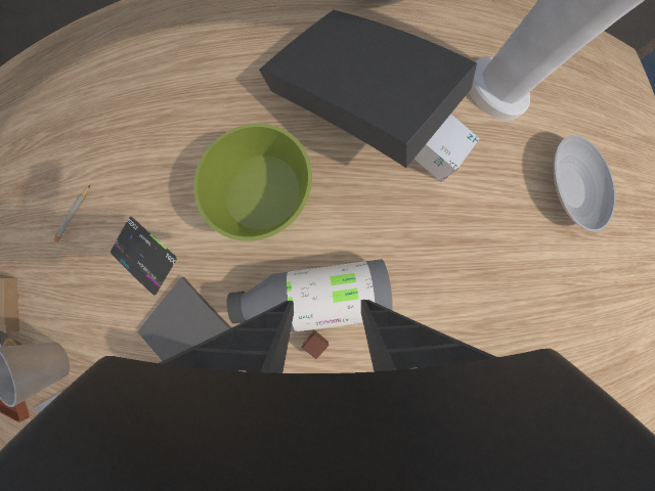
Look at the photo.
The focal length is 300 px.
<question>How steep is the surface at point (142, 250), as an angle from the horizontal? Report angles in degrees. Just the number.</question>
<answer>0</answer>
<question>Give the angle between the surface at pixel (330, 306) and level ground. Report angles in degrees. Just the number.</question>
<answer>11</answer>
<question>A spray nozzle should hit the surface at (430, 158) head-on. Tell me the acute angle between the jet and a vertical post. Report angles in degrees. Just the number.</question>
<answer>90</answer>
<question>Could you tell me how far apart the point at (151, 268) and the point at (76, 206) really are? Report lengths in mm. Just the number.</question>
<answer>153</answer>
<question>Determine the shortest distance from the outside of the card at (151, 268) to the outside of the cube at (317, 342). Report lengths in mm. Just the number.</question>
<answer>163</answer>
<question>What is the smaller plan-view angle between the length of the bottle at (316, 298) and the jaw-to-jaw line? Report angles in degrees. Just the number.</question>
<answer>7</answer>
